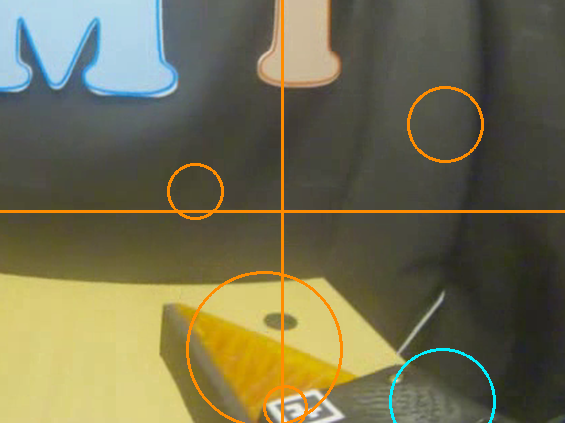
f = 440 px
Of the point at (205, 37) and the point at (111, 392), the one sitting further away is the point at (205, 37).
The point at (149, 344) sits fifty-three centimetres from the camera.
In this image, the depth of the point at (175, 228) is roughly seventy-one centimetres.
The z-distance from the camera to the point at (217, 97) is sixty-four centimetres.
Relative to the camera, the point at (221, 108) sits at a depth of sixty-five centimetres.
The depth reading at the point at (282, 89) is sixty-seven centimetres.
